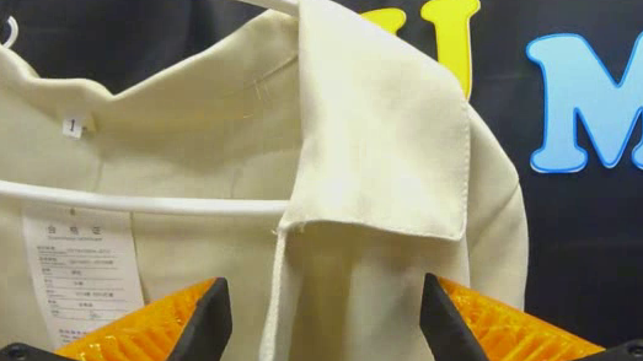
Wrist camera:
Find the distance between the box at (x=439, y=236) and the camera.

I can't spot any box.

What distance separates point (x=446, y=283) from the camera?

146 mm

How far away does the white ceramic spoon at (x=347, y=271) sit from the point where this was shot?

I don't see a white ceramic spoon.

